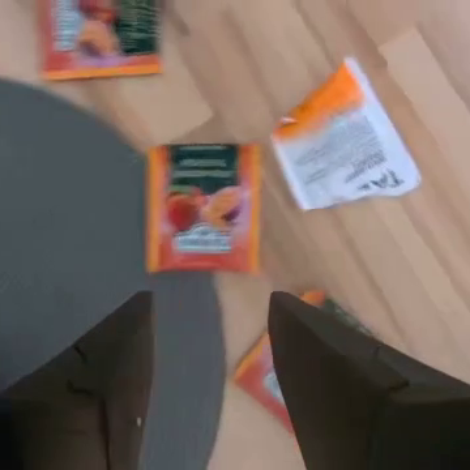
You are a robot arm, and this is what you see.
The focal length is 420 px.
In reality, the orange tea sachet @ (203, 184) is 6.6 cm wide.
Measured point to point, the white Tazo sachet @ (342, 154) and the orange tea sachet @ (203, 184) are 8.1 cm apart.
